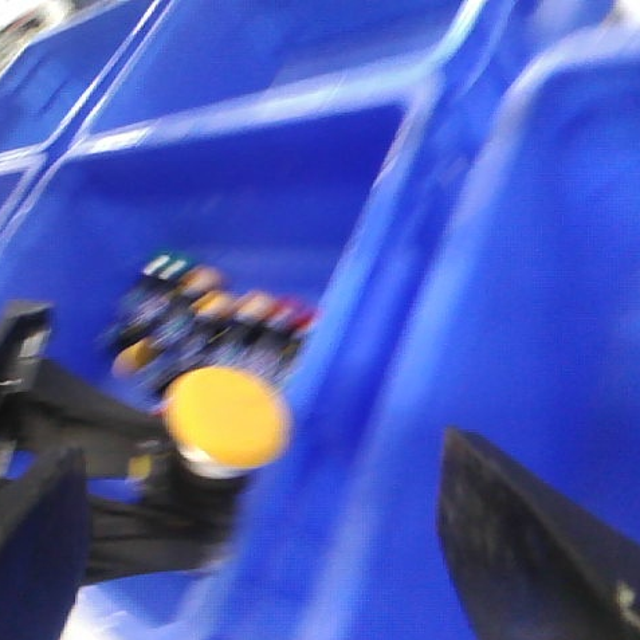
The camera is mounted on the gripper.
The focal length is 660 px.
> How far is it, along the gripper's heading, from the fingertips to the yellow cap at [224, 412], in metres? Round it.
About 0.08 m, forward only.
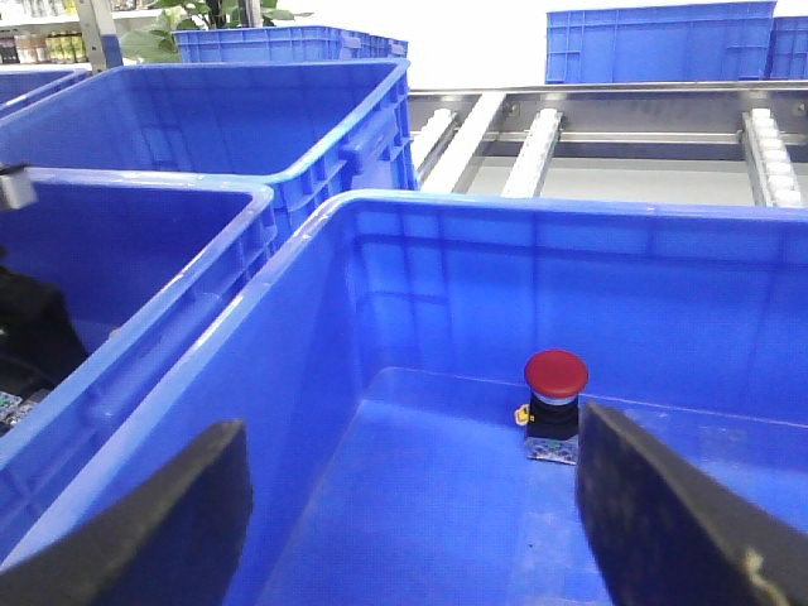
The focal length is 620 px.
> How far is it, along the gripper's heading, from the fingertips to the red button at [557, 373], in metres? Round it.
About 0.23 m, forward only.
